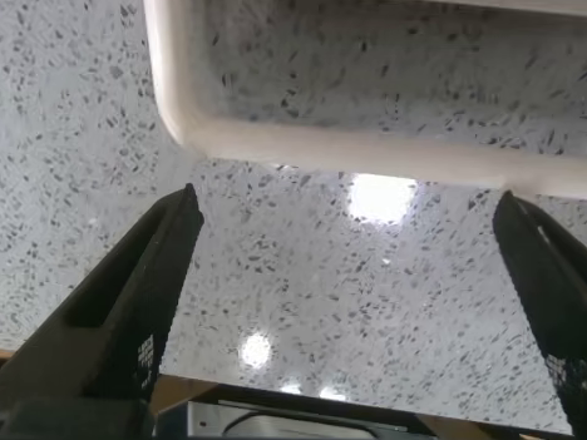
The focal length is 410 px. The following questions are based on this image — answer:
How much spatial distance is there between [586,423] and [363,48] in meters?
0.13

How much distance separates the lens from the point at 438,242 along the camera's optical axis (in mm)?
177

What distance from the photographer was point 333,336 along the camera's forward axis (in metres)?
0.21

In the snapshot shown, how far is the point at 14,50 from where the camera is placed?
0.16 meters

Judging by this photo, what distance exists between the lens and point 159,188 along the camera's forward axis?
0.596 feet

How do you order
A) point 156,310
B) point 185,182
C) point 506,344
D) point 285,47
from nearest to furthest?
point 156,310
point 285,47
point 185,182
point 506,344

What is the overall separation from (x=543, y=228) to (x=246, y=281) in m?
0.14

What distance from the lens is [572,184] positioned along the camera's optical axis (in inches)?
4.61

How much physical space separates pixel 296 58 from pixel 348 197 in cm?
5.9

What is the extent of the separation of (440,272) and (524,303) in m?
0.08

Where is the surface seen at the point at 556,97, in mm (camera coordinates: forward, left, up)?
(142, -95, 45)

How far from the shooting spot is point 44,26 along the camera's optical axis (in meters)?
0.15

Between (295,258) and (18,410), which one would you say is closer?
(18,410)

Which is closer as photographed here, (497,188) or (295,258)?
(497,188)

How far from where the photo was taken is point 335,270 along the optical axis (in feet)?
0.63

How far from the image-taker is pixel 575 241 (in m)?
0.09

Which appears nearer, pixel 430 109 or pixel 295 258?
pixel 430 109

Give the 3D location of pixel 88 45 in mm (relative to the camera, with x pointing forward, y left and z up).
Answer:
(155, 76, 65)

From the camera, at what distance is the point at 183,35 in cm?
11.6

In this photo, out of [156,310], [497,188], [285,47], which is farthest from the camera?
[285,47]

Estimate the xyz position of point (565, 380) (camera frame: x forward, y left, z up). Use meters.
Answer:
(0.086, -0.060, -0.036)

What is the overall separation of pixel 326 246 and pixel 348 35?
3.48 inches

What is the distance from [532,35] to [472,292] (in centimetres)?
11.2
